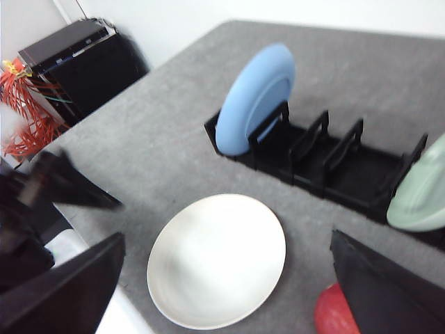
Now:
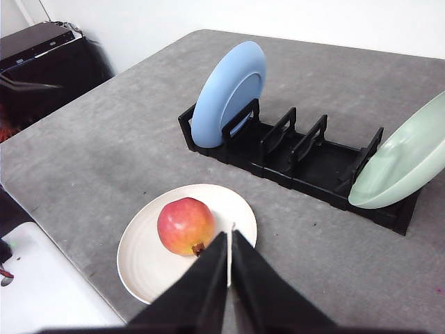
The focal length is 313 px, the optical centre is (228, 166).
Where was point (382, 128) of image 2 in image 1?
[426, 135]
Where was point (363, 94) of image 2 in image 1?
[406, 87]
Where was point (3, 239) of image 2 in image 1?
[46, 246]
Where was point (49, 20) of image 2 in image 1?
[84, 17]
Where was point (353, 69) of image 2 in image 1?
[395, 58]
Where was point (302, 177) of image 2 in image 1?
[335, 186]
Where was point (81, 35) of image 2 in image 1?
[115, 31]
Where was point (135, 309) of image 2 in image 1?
[164, 325]
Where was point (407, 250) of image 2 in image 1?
out of view
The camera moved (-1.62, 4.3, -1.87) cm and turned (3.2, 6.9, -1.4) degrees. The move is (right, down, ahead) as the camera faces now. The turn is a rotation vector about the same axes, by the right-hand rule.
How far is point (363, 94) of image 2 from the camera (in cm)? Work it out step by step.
Match in image 1: (406, 87)
Lens distortion: small
With the camera's turn undone = (406, 87) rotated by (-3.2, -6.9, 1.4) degrees = (359, 113)
Shift in y = 113 - 94 = 19 px
Pixels from centre = 113 - 166 = -53 px
Depth = (focal length * move down - pixels from centre * move ahead) / shift = (313 * 4.3 - (-53) * (-1.87)) / 19 = (1345.9 - 99.11) / 19 = 1246.79 / 19 = 65.6 cm
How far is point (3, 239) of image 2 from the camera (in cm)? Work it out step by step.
Match in image 1: (46, 246)
Lens distortion: small
With the camera's turn undone = (46, 246) rotated by (-3.2, -6.9, 1.4) degrees = (-15, 267)
Shift in y = 267 - 239 = 28 px
Pixels from centre = 267 - 166 = 101 px
Depth = (focal length * move down - pixels from centre * move ahead) / shift = (313 * 4.3 - 101 * (-1.87)) / 28 = (1345.9 - (-188.87)) / 28 = 1534.77 / 28 = 54.8 cm
